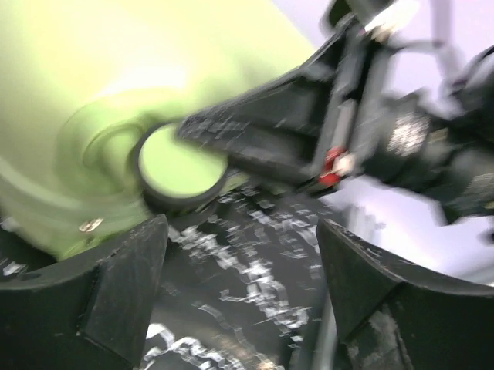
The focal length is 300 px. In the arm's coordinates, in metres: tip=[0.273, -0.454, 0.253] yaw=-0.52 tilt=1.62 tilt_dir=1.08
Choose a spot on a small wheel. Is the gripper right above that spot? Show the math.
Small wheel: at (182, 176)
Going straight down, the gripper lands at: (128, 348)
Error right in the picture: about -0.033 m (measured in the arm's xy plane; from this camera angle, the point appears right of the landing spot)
Error up in the picture: about 0.031 m
Picture right, in the arm's axes = (cos(yaw), sin(yaw)) = (cos(-0.52), sin(-0.52)) = (0.868, -0.497)
Picture up, in the arm's axes = (-sin(yaw), cos(yaw)) = (0.497, 0.868)
Move = error right * picture right + error up * picture up = -0.033 * (0.868, -0.497) + 0.031 * (0.497, 0.868) = (-0.013, 0.043) m
Target = tip + move = (0.273, -0.454) + (-0.013, 0.043) = (0.260, -0.411) m
Length of the move = sqrt((-0.013)^2 + 0.043^2) = 0.045 m
Lined up (within 0.02 m)? 0.045 >= 0.02, so no
